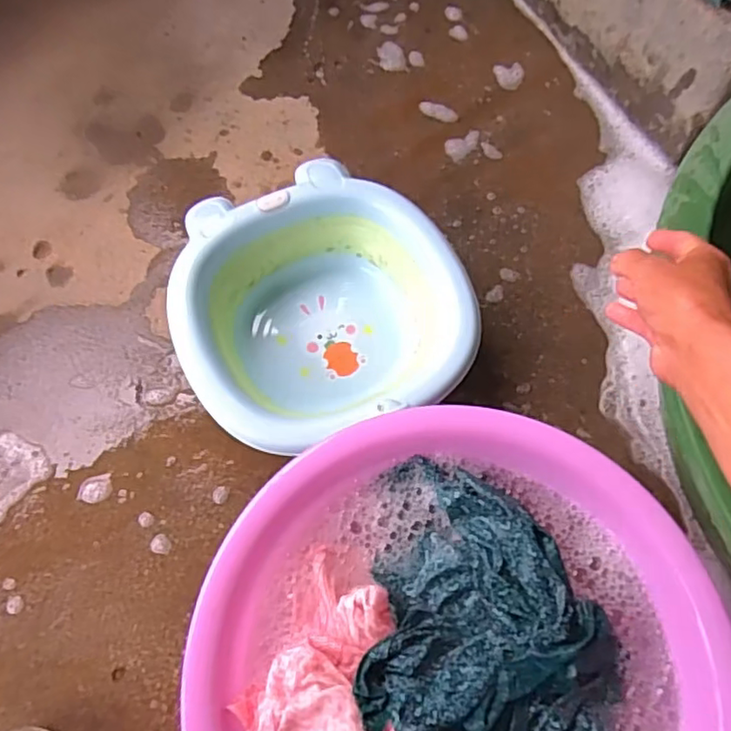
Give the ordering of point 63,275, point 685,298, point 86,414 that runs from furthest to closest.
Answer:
point 63,275 → point 86,414 → point 685,298

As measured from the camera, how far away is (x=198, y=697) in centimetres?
42.3

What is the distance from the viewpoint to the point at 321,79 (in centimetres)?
84.0

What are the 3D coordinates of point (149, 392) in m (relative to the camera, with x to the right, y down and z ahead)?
(-0.226, 0.028, 0.648)

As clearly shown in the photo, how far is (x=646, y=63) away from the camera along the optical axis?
0.740 meters

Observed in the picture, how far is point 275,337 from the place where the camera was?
25.90 inches

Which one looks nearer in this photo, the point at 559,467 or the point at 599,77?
the point at 559,467

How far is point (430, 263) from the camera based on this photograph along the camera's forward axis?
617 millimetres

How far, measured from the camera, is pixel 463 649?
468 mm

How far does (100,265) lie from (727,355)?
64.3 cm

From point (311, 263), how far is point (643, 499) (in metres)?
0.406

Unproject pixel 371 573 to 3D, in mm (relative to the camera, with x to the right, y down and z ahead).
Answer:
(5, 169, 502)

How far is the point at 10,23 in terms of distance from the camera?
0.928m

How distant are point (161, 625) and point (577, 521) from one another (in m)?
0.376

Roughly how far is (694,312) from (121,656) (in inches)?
20.72

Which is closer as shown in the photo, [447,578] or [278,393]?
[447,578]

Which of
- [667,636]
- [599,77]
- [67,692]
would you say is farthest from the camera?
[599,77]

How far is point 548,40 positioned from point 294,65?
362 mm

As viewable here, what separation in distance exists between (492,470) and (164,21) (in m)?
0.798

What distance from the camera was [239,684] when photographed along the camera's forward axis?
450 mm

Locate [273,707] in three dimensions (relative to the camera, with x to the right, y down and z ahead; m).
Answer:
(-0.064, 0.238, 0.431)

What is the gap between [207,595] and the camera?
17.64 inches

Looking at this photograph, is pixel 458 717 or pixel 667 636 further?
pixel 667 636
